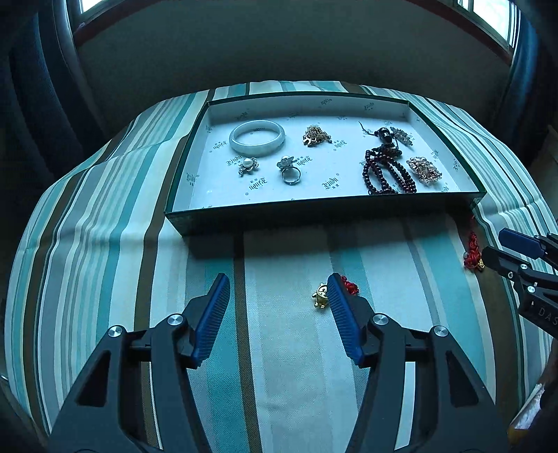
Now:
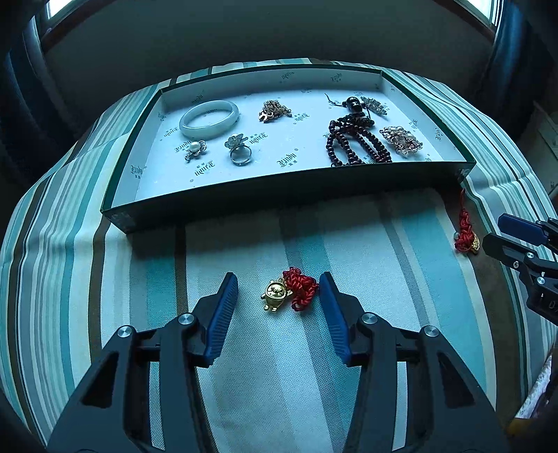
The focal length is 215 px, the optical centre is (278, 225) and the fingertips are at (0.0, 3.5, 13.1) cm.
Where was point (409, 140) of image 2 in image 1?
[431, 171]
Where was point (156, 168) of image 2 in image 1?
[209, 178]
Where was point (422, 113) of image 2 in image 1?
[443, 144]
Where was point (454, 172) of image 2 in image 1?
[468, 200]
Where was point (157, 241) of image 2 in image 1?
[215, 245]
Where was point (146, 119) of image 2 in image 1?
[197, 130]
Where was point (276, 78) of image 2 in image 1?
[315, 104]
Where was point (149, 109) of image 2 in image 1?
[198, 121]
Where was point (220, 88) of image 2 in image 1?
[264, 108]
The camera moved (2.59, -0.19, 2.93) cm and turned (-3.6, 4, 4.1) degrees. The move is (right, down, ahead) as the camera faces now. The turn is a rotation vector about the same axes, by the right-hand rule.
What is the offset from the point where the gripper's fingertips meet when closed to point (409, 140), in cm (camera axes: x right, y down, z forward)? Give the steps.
Same point in image 1: (431, 171)
Lens distortion: too large to triangulate
Depth by eye ~ 17.6 cm
Right of the camera ~ 13.3 cm
Down from the camera ~ -8.6 cm
Offset = (right, down, depth) - fingertips = (13.3, -8.6, 17.6) - (0.0, 3.5, 13.1) = (13.3, -12.1, 4.5) cm
If I closed now, would that point be between the fingertips? no
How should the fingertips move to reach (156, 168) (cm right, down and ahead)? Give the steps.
Same point in image 1: (209, 178)
Lens distortion: too large to triangulate
Depth by eye ~ 17.8 cm
Right of the camera ~ -11.8 cm
Down from the camera ~ -5.6 cm
Offset = (right, down, depth) - fingertips = (-11.8, -5.6, 17.8) - (0.0, 3.5, 13.1) = (-11.8, -9.1, 4.7) cm
If I closed now, would that point be between the fingertips? no
